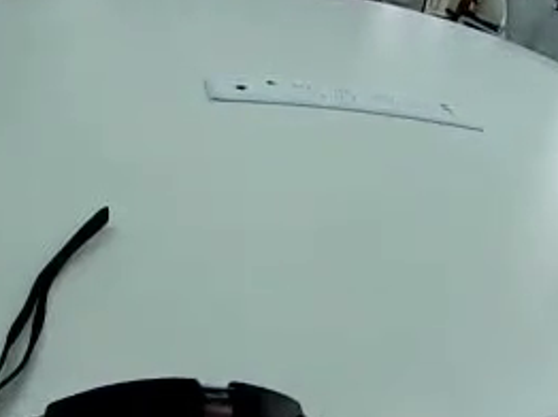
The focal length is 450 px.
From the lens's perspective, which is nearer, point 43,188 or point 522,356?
point 522,356

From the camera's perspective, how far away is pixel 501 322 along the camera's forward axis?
0.234 metres

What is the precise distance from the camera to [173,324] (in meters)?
0.190

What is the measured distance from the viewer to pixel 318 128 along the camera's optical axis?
0.361 metres

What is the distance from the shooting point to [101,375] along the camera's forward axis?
0.533 feet

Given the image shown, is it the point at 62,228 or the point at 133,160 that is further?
the point at 133,160

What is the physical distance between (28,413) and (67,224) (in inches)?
4.44

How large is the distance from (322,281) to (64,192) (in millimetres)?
158

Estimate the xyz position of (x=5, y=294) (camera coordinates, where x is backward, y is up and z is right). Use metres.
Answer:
(-0.181, -0.039, -0.129)

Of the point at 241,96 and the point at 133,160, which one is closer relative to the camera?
the point at 133,160

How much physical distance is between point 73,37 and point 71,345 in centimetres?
42.1

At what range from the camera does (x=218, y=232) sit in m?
0.242

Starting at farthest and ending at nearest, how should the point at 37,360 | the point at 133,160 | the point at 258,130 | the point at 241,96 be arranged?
the point at 241,96 > the point at 258,130 > the point at 133,160 > the point at 37,360

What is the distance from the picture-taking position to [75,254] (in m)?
0.210

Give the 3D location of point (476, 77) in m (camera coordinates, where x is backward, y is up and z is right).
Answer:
(-0.619, 0.203, 0.305)

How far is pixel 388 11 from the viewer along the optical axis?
87.2 cm

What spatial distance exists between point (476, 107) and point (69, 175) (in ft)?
1.513

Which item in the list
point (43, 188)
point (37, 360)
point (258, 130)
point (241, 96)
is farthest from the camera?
point (241, 96)

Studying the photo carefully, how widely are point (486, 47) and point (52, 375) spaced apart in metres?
0.983

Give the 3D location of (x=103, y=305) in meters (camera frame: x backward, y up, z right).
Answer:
(-0.190, -0.044, -0.080)

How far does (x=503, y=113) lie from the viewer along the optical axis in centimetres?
52.4

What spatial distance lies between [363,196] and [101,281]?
17.7cm

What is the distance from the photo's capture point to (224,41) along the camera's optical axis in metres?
0.501
